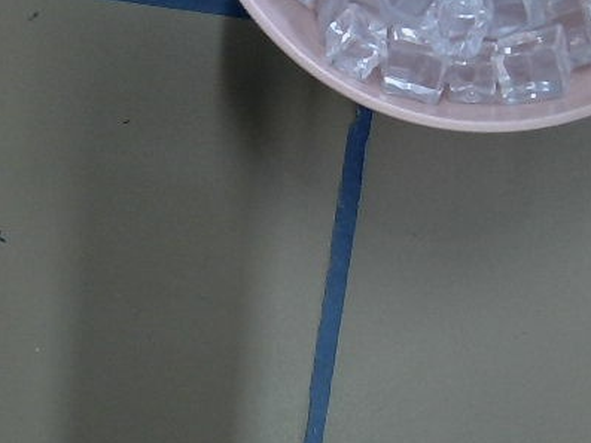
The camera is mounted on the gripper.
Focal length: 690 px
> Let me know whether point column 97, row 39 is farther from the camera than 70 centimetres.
nope
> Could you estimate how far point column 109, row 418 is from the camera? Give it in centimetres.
Around 34.7 centimetres.
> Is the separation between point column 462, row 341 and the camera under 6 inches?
nope
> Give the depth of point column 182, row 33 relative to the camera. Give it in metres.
About 0.328 metres from the camera.
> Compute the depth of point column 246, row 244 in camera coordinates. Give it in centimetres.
Point column 246, row 244 sits about 33.4 centimetres away.
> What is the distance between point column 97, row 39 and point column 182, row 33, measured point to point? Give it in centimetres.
Around 4.0 centimetres.
